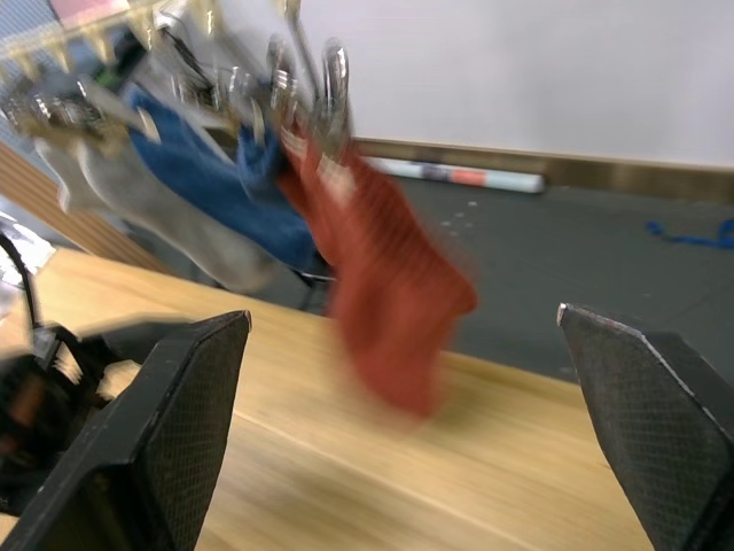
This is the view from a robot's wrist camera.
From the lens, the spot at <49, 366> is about 19.7 cm away.
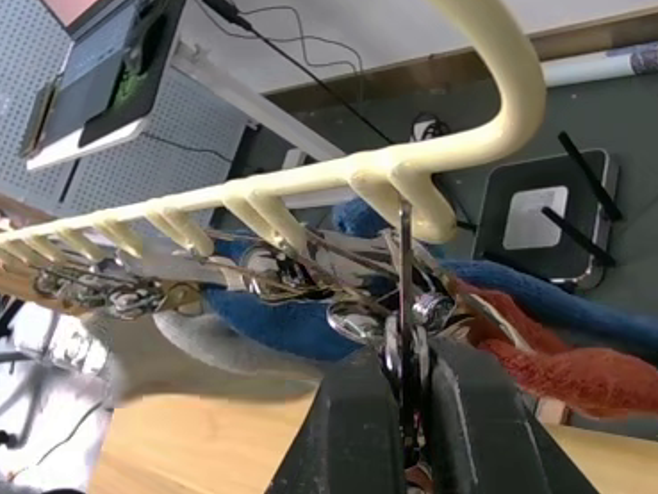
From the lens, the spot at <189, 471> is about 56.9 cm away.
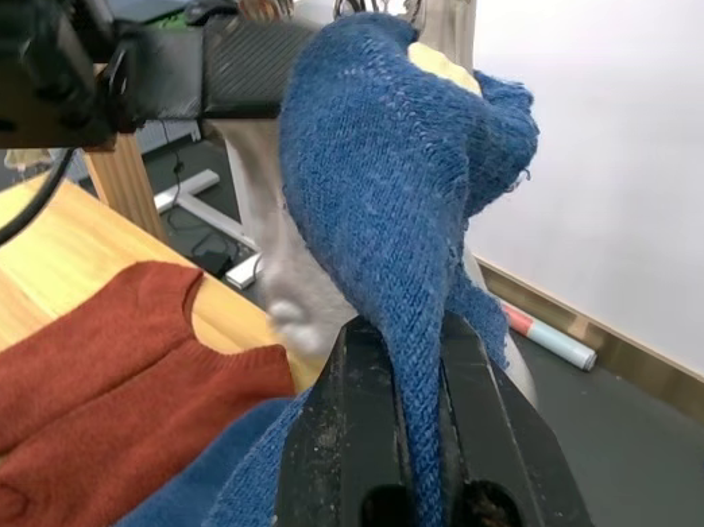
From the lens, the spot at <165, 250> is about 44.4 cm away.
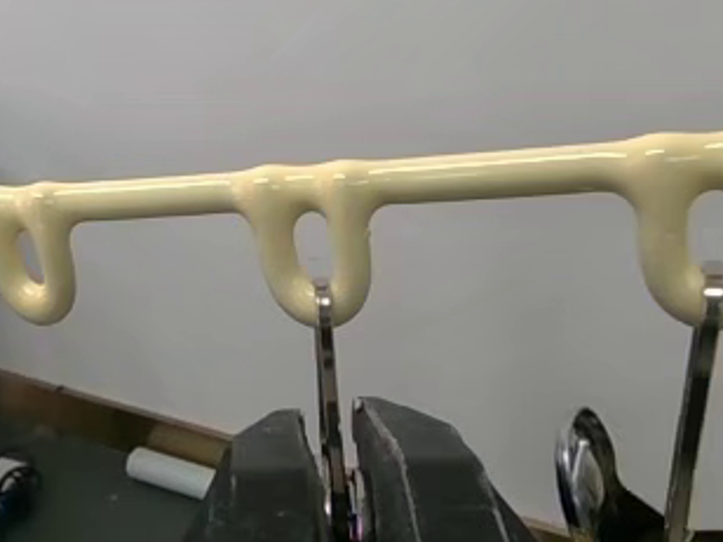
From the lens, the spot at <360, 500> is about 9.0 cm away.
